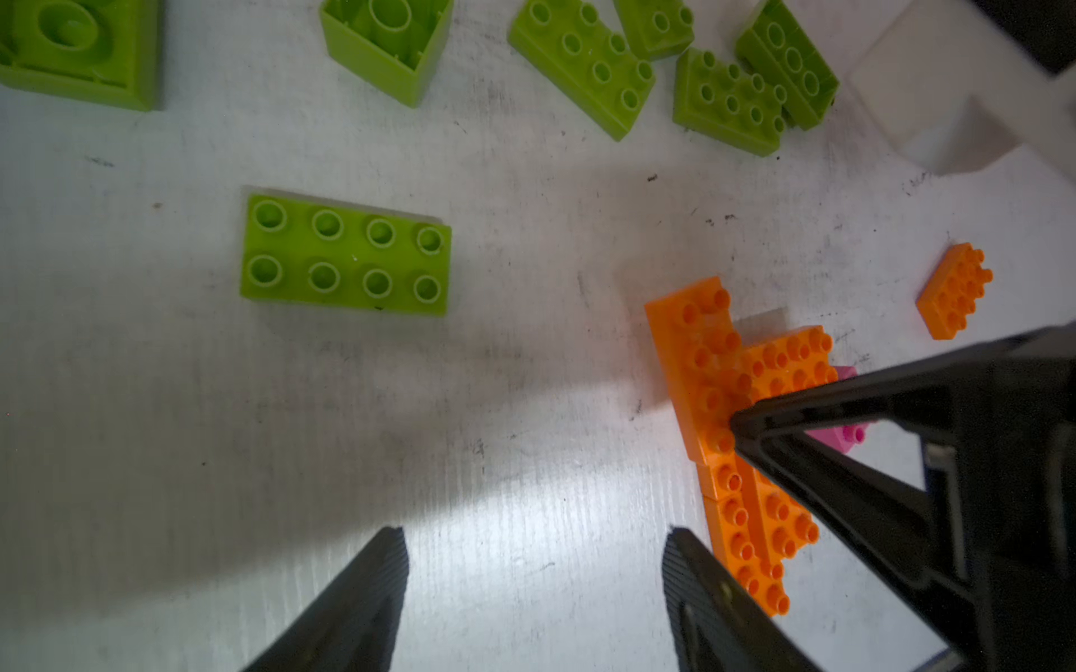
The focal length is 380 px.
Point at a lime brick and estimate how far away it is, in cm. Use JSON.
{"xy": [323, 253], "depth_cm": 12.2}
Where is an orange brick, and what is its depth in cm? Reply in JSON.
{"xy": [954, 288], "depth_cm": 24.7}
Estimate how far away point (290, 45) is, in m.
0.130
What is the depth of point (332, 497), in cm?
12.9
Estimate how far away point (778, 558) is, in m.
0.181
